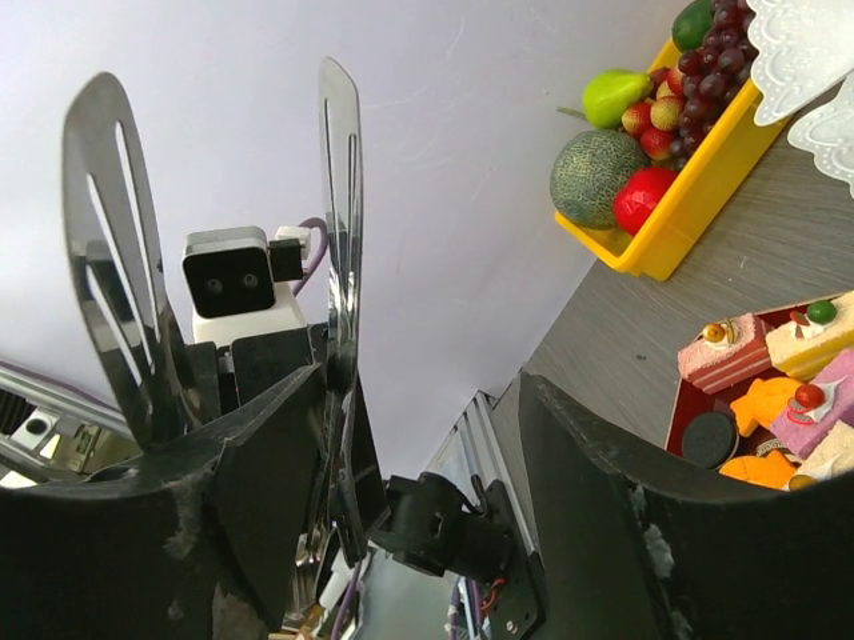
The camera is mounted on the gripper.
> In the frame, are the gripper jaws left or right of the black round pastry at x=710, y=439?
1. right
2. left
2.
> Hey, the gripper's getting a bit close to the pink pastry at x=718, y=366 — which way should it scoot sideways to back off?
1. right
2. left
2.
